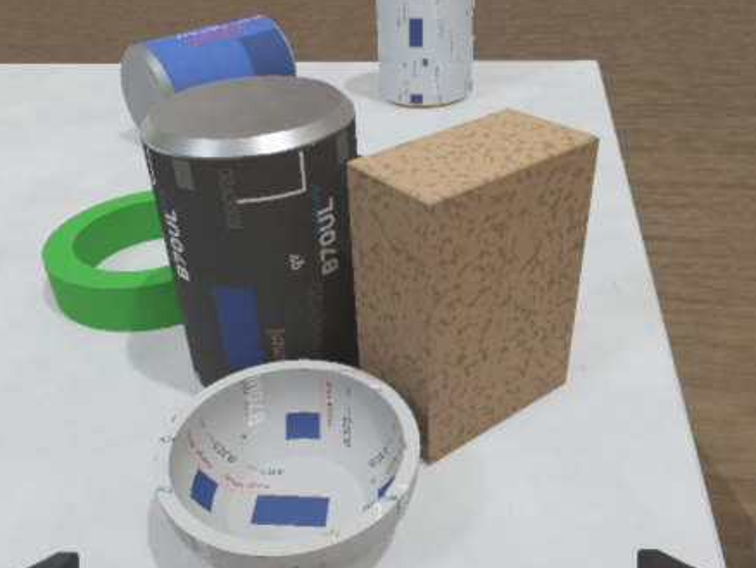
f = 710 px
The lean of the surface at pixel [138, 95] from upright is 0 degrees.
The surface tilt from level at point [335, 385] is 84 degrees.
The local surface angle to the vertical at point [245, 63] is 26 degrees.
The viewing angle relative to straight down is 58 degrees.
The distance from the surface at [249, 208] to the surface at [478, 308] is 7.9 cm.
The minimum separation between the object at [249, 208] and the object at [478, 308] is 1.1 cm.
